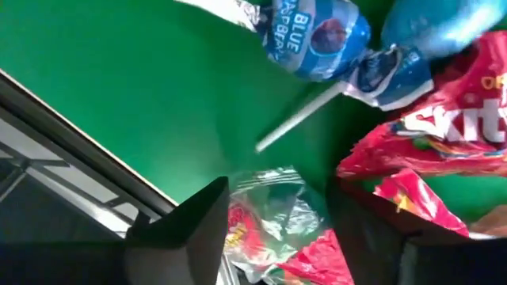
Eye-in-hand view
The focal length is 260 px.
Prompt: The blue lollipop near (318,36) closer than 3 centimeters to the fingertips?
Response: no

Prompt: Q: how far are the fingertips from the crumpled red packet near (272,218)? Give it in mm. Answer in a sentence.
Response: The crumpled red packet near (272,218) lies roughly 15 millimeters from the fingertips.

